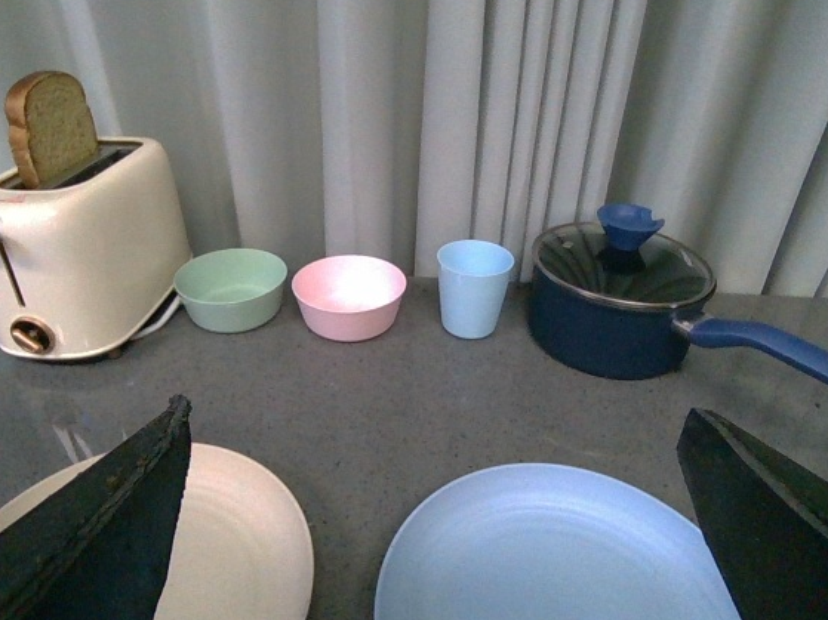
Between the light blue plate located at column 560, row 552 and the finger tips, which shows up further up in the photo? the finger tips
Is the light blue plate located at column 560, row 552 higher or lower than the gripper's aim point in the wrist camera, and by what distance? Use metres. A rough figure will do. 0.27 down
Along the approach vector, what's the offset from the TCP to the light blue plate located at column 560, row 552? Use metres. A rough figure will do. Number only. 0.17
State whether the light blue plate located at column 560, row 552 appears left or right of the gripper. right
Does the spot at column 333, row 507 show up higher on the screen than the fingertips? no
